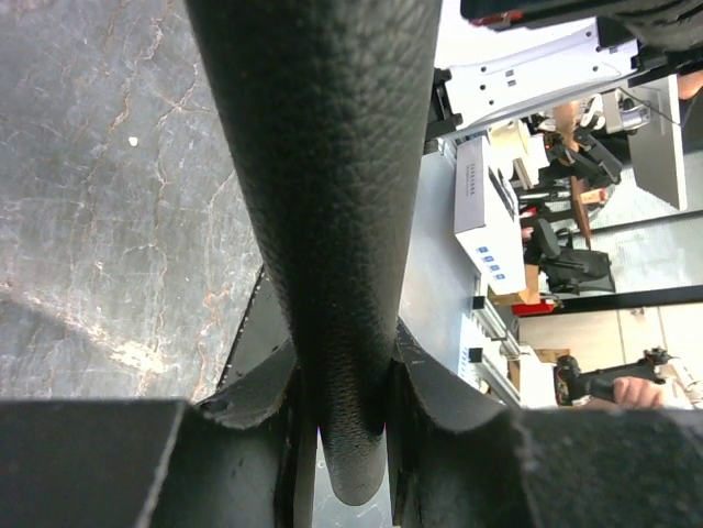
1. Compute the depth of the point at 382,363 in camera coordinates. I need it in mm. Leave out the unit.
92
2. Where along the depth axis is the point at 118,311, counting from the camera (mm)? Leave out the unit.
290
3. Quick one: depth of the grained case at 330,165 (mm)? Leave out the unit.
49
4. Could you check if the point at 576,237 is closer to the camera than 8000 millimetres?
yes
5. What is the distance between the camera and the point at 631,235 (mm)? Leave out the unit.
3731
